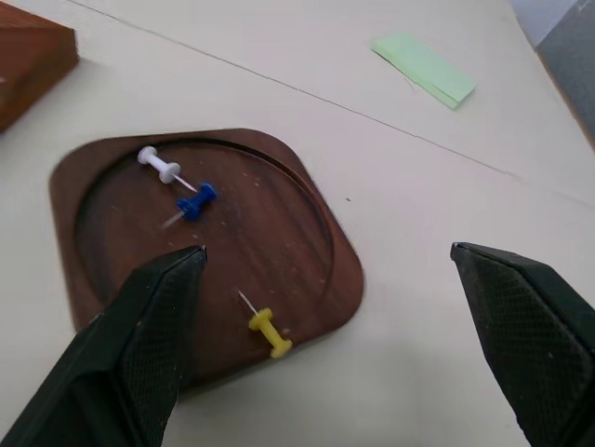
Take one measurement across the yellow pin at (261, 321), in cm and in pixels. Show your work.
Physical size ≈ 2.5 cm
Edges: (243, 293), (283, 354)
Size in pixels = √((283 − 243)² + (354 − 293)²) = 73 px
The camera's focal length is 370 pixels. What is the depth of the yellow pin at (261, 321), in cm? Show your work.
Depth = focal length × physical size ÷ size in pixels = 370 × 2.5 ÷ 73 = 12.7 cm
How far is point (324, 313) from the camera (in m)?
0.132
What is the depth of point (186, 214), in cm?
13.7
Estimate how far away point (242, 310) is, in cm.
12.2
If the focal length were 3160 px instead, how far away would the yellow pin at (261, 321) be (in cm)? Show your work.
Depth = focal length × physical size ÷ size in pixels = 3160 × 2.5 ÷ 73 = 108.2 cm
